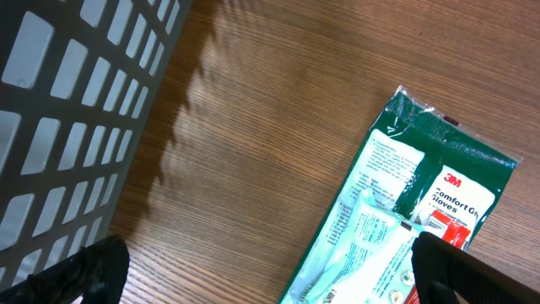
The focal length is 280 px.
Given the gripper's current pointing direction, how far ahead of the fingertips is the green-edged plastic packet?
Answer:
Approximately 14.9 cm.
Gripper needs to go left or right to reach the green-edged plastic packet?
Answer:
Right.
